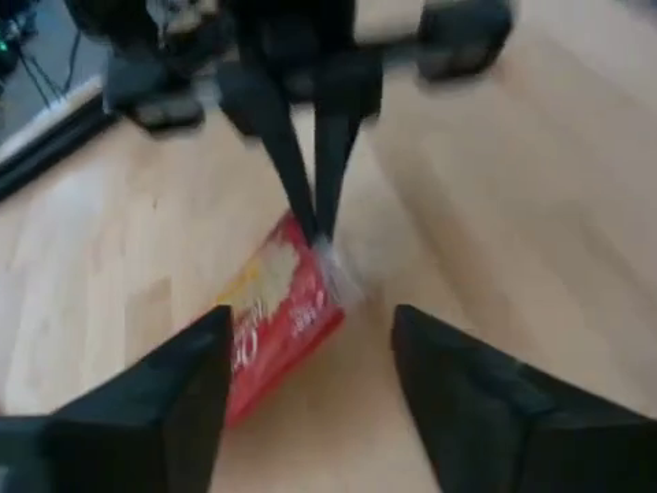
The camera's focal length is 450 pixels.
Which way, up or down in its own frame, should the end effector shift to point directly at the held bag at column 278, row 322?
Down
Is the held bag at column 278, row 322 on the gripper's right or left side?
Left
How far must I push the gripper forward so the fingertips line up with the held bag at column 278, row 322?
3.1 in
